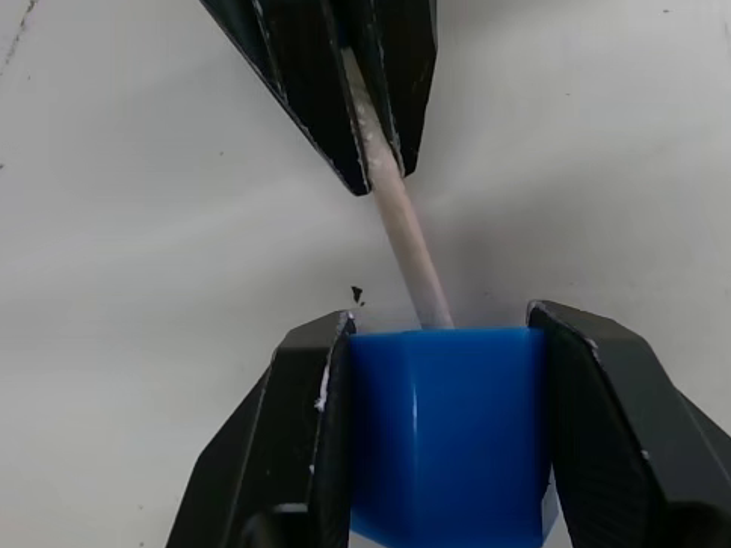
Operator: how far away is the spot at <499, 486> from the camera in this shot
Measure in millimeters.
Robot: 77 mm
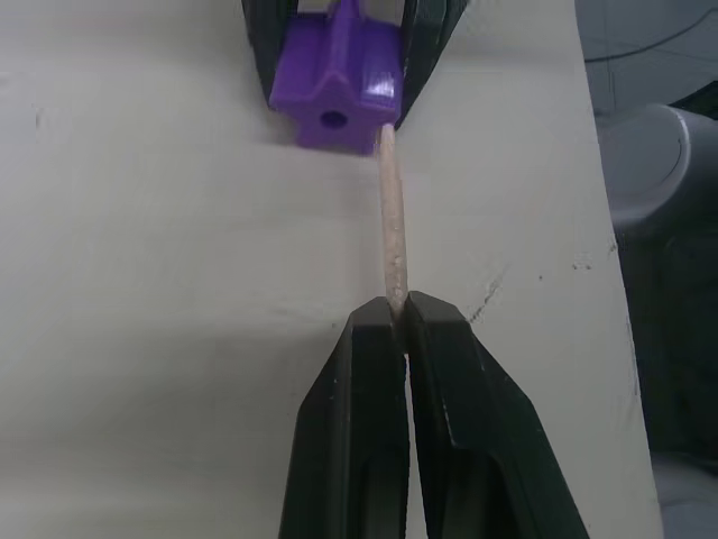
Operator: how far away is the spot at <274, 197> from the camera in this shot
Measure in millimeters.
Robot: 121 mm
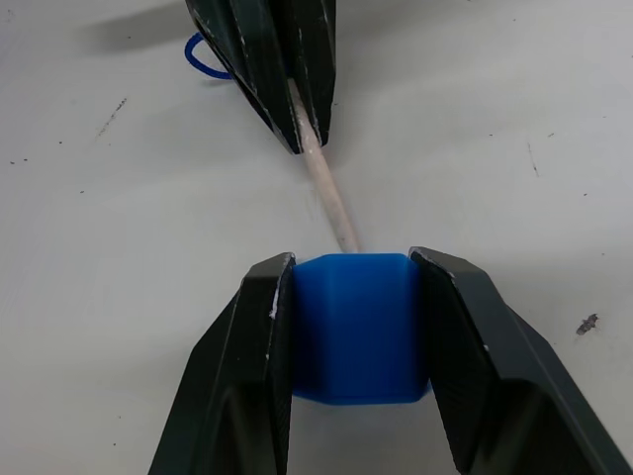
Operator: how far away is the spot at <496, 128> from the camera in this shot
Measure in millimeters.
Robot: 118 mm
